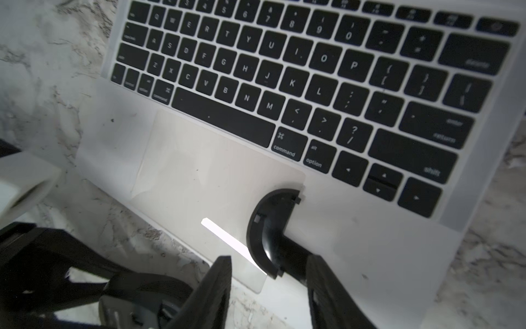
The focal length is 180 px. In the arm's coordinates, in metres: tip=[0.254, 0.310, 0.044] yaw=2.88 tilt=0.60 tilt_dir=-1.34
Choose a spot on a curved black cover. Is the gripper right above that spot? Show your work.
Curved black cover: pixel (267, 225)
Going straight down, the gripper lands at: (285, 249)
Offset right in the image ~ -0.012 m
Offset up in the image ~ 0.013 m
Image right, in the arm's axes = (cos(yaw), sin(yaw)) = (cos(2.88), sin(2.88)) = (-0.966, 0.259)
Image up, in the arm's axes = (-sin(yaw), cos(yaw)) = (-0.259, -0.966)
Move = offset right * image right + offset up * image up = -0.012 * (-0.966, 0.259) + 0.013 * (-0.259, -0.966) = (0.008, -0.016) m
Goal = tip + move = (0.254, 0.310) + (0.008, -0.016) = (0.262, 0.294) m
Distance to move = sqrt(0.008**2 + (-0.016)**2) = 0.018 m
Lined up (within 0.02 m)? 0.018 < 0.02, so yes
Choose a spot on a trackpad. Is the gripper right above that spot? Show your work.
Trackpad: pixel (199, 176)
Going straight down, the gripper lands at: (285, 249)
Offset right in the image ~ -0.069 m
Offset up in the image ~ 0.044 m
Image right, in the arm's axes = (cos(yaw), sin(yaw)) = (cos(2.88), sin(2.88)) = (-0.966, 0.259)
Image up, in the arm's axes = (-sin(yaw), cos(yaw)) = (-0.259, -0.966)
Move = offset right * image right + offset up * image up = -0.069 * (-0.966, 0.259) + 0.044 * (-0.259, -0.966) = (0.055, -0.060) m
Goal = tip + move = (0.254, 0.310) + (0.055, -0.060) = (0.309, 0.250) m
Distance to move = sqrt(0.055**2 + (-0.060)**2) = 0.081 m
Lined up (within 0.02 m)? 0.081 >= 0.02, so no
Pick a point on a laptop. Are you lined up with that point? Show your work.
Laptop: pixel (284, 71)
Going straight down, the gripper lands at: (285, 249)
Offset right in the image ~ -0.001 m
Offset up in the image ~ 0.112 m
Image right, in the arm's axes = (cos(yaw), sin(yaw)) = (cos(2.88), sin(2.88)) = (-0.966, 0.259)
Image up, in the arm's axes = (-sin(yaw), cos(yaw)) = (-0.259, -0.966)
Move = offset right * image right + offset up * image up = -0.001 * (-0.966, 0.259) + 0.112 * (-0.259, -0.966) = (-0.028, -0.108) m
Goal = tip + move = (0.254, 0.310) + (-0.028, -0.108) = (0.226, 0.202) m
Distance to move = sqrt((-0.028)**2 + (-0.108)**2) = 0.112 m
Lined up (within 0.02 m)? 0.112 >= 0.02, so no
